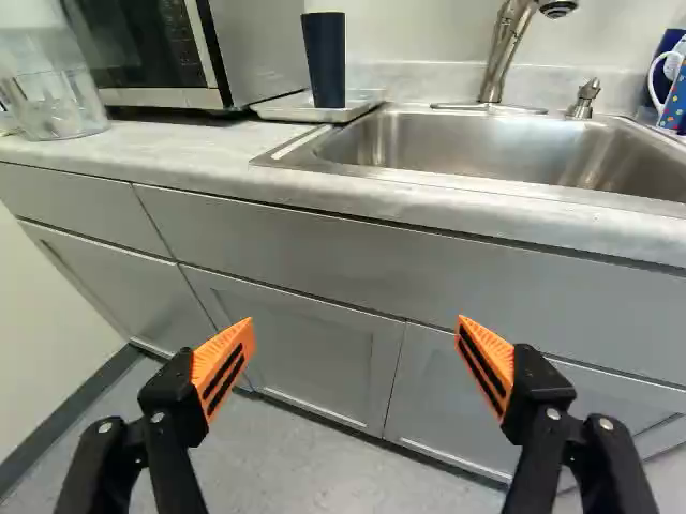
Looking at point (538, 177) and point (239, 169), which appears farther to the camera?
point (538, 177)

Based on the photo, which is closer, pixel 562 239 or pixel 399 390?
pixel 562 239

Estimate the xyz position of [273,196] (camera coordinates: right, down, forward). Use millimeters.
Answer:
(-105, -95, 344)

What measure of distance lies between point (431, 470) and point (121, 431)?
0.84 m

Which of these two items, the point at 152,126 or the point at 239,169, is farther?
the point at 152,126

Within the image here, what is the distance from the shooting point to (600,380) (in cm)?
31.0

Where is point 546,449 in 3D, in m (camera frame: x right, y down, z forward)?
(0.070, 0.066, 0.091)

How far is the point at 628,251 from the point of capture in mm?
232

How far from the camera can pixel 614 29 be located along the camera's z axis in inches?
19.58

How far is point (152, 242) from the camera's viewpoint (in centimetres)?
49.3

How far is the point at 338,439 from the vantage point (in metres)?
0.80

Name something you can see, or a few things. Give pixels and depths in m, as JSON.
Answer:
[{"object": "pale countertop", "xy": [161, 149], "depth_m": 0.444}, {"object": "white tray", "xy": [285, 111], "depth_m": 0.527}, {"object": "microwave", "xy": [258, 47], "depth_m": 0.505}, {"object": "dark blue cup", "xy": [325, 58], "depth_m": 0.475}]

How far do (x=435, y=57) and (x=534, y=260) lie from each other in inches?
24.70

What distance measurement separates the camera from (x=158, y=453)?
9.2cm

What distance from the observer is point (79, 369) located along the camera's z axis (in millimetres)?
785

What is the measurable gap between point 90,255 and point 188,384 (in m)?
0.75

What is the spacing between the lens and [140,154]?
1.389 feet

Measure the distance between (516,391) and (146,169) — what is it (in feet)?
1.76
